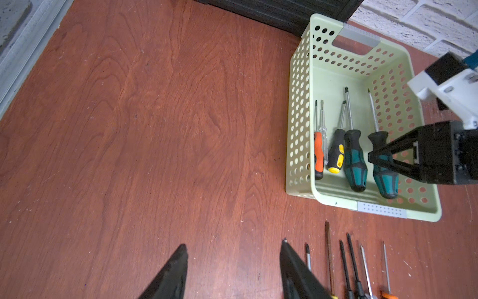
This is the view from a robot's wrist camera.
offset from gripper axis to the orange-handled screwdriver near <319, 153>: Right: 15 cm; down: 5 cm
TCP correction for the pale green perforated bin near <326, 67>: Right: 20 cm; up: 8 cm
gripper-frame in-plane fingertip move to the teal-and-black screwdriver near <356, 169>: Right: 21 cm; down: 7 cm
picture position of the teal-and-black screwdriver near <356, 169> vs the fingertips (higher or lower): Higher
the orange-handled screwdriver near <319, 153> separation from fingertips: 25 cm
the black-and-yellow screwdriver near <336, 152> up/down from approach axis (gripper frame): Down: 5 cm
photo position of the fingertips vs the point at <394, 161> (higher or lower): Lower
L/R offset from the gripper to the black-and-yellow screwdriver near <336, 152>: Right: 18 cm
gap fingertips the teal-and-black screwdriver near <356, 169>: 29 cm
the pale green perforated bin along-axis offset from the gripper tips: 35 cm
